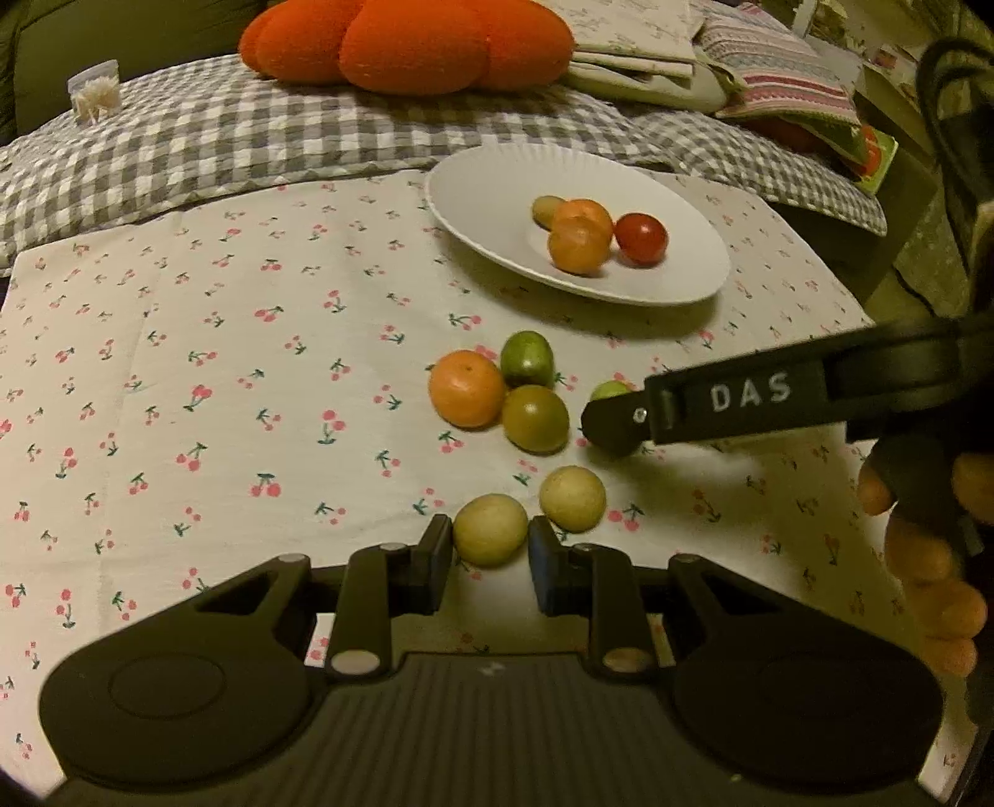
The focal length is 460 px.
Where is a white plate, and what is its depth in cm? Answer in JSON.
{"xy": [485, 205], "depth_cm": 29.9}
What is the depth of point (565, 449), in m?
0.213
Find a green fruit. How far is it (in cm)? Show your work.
Location: (527, 359)
Edges: (499, 360), (553, 358)
Span in the image = √((553 − 499)² + (360 − 358)²) = 54 px
Actual span ≈ 2.6 cm
Distance = focal length × actual span ÷ span in the image = 460 × 2.6 ÷ 54 = 22.1 cm
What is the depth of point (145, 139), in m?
0.263
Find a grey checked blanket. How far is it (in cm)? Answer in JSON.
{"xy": [248, 143], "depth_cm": 29.4}
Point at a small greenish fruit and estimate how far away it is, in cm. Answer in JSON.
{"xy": [547, 209], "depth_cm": 30.4}
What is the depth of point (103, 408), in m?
0.185
